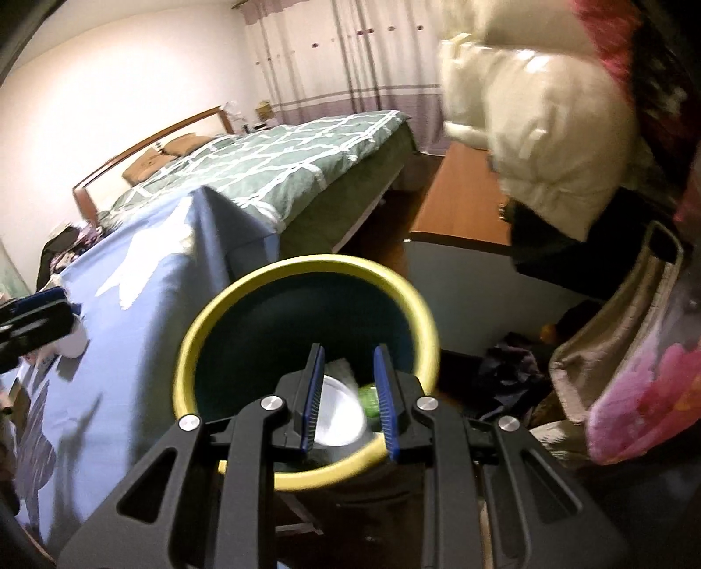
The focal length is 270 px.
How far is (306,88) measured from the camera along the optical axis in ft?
8.09

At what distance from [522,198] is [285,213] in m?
0.72

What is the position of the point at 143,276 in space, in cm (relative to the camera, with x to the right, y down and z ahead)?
(-24.4, -1.2, 25.6)

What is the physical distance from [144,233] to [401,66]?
2.76m

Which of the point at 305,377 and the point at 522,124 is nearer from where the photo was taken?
the point at 305,377

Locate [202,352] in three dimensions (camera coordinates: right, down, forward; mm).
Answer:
(-147, 66, 239)

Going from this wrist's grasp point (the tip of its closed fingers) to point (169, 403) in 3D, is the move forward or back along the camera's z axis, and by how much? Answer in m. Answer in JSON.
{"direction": "forward", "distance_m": 0.046}

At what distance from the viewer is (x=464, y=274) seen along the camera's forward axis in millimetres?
513

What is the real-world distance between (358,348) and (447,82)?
1.053ft

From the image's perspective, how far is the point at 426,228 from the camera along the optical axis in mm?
520

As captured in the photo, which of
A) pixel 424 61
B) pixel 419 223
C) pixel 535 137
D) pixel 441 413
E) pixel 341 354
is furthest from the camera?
pixel 424 61

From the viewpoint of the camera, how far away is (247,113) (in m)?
2.75

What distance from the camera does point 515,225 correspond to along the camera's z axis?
0.887 feet

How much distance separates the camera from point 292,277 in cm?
29.5

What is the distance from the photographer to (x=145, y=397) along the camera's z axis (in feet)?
0.48

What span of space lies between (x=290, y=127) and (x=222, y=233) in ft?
6.38

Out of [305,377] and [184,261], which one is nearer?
[305,377]

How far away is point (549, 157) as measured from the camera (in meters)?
0.12

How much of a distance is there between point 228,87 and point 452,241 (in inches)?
134.21

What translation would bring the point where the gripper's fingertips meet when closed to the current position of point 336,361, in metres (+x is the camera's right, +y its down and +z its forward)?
(-0.016, 0.063, 0.218)

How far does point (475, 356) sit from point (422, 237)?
0.39 m

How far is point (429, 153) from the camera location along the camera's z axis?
2464 millimetres

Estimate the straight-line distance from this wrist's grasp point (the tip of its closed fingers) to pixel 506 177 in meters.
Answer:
0.17

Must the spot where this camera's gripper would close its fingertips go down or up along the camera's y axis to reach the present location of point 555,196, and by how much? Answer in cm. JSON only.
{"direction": "up", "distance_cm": 9.8}

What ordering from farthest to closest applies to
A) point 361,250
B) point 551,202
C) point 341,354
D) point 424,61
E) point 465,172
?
point 424,61 > point 361,250 > point 465,172 > point 341,354 > point 551,202

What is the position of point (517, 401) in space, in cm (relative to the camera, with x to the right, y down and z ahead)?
(33.8, 22.9, 42.3)
